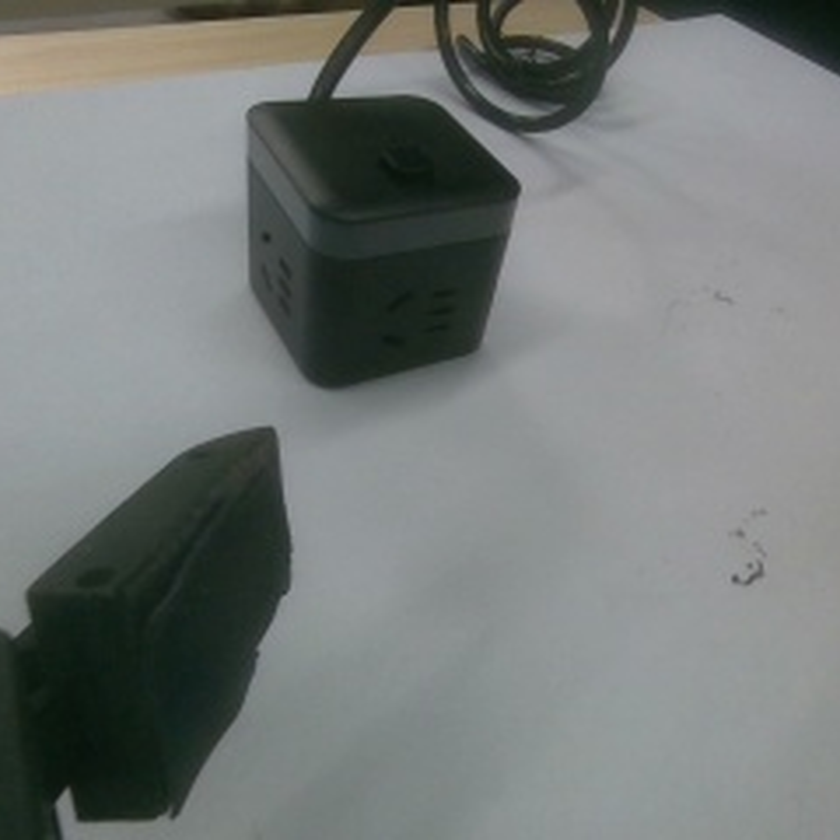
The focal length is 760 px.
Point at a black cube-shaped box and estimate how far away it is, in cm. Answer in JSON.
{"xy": [383, 197], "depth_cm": 18.5}
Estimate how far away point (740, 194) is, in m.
0.364
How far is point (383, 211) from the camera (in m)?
0.183
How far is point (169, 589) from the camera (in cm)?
6.6
